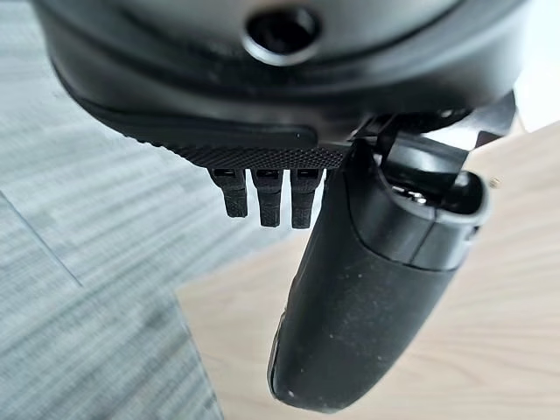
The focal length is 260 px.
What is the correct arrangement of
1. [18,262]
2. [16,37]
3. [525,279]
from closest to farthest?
[525,279] < [18,262] < [16,37]

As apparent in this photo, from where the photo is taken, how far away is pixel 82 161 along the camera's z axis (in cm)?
61.4

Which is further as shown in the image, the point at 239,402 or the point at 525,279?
the point at 239,402

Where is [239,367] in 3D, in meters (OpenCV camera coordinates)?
(-0.103, 0.286, 0.513)

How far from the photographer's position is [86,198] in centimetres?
59.5

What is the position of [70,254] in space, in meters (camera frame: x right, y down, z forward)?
(-0.454, 0.072, 0.545)

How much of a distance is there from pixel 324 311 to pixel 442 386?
30.0 cm

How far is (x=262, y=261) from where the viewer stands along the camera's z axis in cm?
41.9

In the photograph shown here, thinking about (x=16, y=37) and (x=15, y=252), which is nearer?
(x=15, y=252)

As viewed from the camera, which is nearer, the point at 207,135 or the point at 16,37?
the point at 207,135

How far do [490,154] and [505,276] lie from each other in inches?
4.15

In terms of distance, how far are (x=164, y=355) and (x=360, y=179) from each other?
27.50 inches

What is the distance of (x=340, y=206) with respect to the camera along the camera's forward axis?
0.201ft

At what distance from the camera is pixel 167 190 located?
735mm

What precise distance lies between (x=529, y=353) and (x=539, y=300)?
1.99 inches

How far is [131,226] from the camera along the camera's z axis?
64.3cm

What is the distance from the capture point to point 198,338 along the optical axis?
59.6 centimetres

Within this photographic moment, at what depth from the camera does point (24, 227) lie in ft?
1.669

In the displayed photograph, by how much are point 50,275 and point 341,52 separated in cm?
68.2

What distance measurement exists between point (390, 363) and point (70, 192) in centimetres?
72.3

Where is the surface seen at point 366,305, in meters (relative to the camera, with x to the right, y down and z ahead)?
(0.017, 0.021, 0.063)

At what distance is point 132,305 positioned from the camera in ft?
1.942

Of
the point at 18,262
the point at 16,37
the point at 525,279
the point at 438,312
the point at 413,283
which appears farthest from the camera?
the point at 16,37
